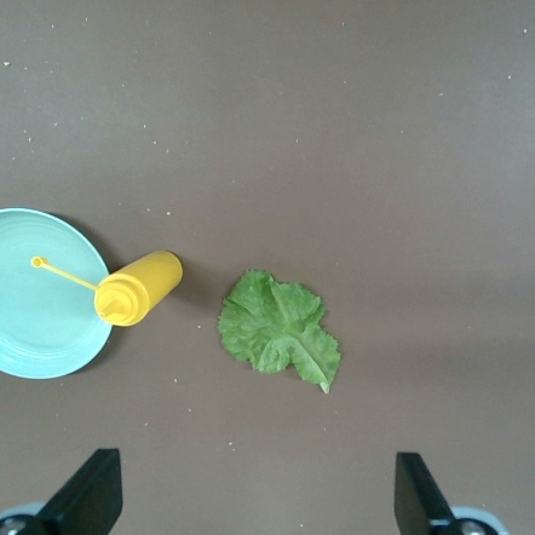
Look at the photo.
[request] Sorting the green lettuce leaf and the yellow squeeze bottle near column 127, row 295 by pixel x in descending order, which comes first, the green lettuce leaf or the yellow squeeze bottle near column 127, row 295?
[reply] the green lettuce leaf
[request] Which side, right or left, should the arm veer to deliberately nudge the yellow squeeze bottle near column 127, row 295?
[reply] left
